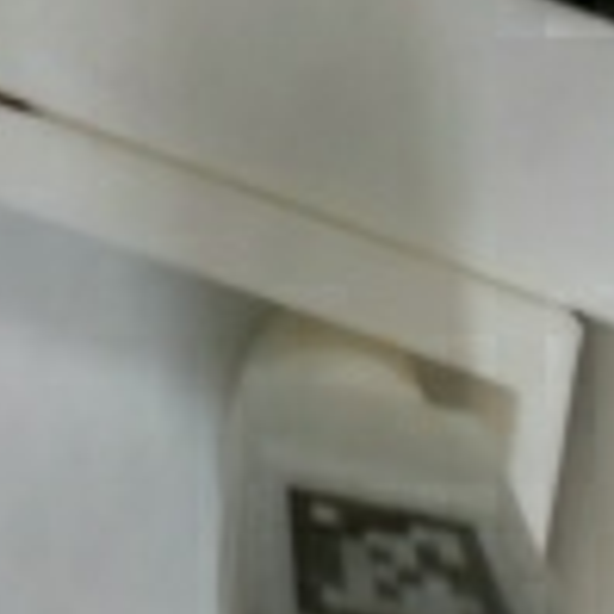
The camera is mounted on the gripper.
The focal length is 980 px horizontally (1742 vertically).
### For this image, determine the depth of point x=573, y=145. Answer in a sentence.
Relative to the camera, point x=573, y=145 sits at a depth of 0.121 m.

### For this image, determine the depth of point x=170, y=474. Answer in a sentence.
Relative to the camera, point x=170, y=474 sits at a depth of 0.150 m.

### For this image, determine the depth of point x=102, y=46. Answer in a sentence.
Relative to the camera, point x=102, y=46 sits at a depth of 0.116 m.

